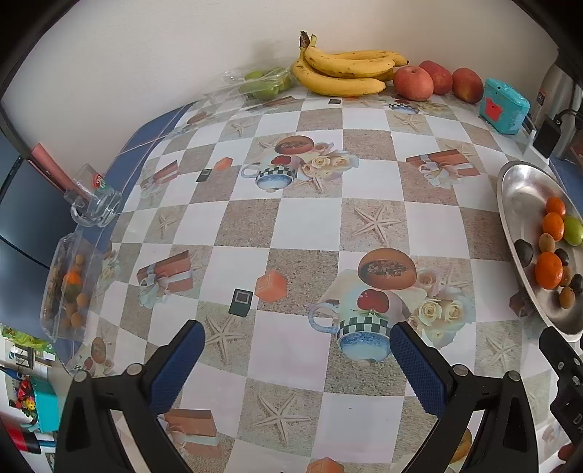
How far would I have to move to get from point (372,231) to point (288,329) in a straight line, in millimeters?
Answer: Straight line: 116 millimeters.
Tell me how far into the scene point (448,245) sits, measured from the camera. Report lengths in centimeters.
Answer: That's 17.8 centimeters.
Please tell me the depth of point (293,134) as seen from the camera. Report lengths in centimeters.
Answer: Somewhere near 28.3 centimeters.
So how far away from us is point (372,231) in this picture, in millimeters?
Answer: Looks like 201 millimeters.
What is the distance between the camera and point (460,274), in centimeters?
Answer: 16.4 centimeters.
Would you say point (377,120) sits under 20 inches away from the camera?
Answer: yes
